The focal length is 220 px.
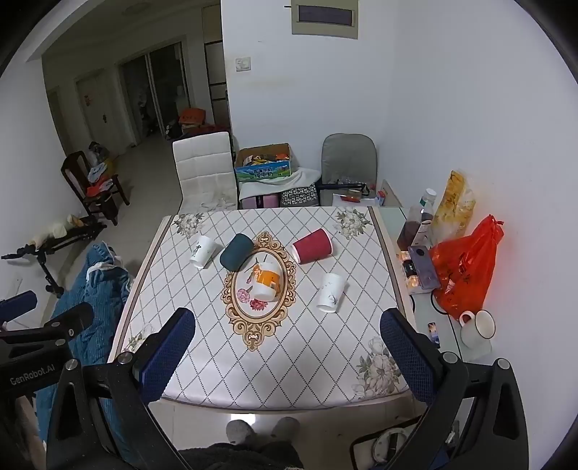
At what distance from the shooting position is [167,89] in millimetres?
3151

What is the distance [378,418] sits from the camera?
2.841 ft

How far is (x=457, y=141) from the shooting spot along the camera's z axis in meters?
0.571

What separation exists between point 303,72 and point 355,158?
68.0cm

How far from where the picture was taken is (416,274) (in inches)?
23.17

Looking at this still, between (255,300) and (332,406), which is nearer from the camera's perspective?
(332,406)

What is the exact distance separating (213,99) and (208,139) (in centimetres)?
299.5

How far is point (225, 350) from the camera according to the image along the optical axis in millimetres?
516

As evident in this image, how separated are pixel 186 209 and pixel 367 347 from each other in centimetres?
136.7

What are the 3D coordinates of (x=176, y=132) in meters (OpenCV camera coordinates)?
(-2.109, -2.174, 3.496)

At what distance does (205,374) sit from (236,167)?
1262 millimetres

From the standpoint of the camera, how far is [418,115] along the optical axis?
794 mm

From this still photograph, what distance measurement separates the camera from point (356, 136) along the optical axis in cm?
132.6

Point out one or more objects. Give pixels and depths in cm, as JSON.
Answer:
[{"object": "tabletop", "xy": [289, 376], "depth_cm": 47.1}, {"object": "orange cup", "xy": [266, 284], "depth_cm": 57.7}]

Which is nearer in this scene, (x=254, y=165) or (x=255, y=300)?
(x=255, y=300)

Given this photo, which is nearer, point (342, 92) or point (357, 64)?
point (357, 64)

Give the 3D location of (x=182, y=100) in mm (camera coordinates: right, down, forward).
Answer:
(-2044, -2859, 3349)

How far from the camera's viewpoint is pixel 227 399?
1.398 ft
